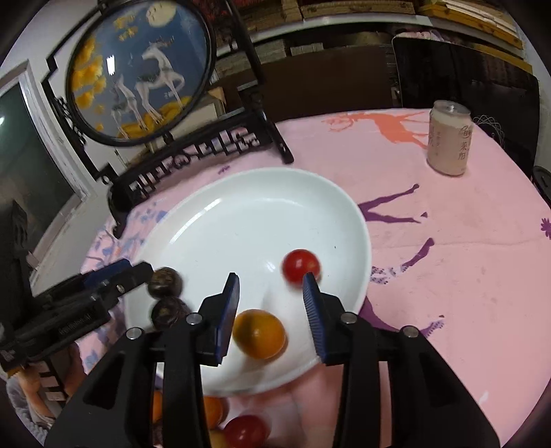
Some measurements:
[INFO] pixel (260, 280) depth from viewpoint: 19.1 cm
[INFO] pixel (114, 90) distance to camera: 23.8 cm
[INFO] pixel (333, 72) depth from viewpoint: 74.0 cm
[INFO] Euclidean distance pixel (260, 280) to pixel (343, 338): 13.0 cm
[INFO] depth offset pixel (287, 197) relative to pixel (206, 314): 16.6 cm
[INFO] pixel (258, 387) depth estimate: 10.0 cm
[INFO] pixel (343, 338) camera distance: 6.7 cm
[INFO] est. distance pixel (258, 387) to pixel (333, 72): 105.0 cm
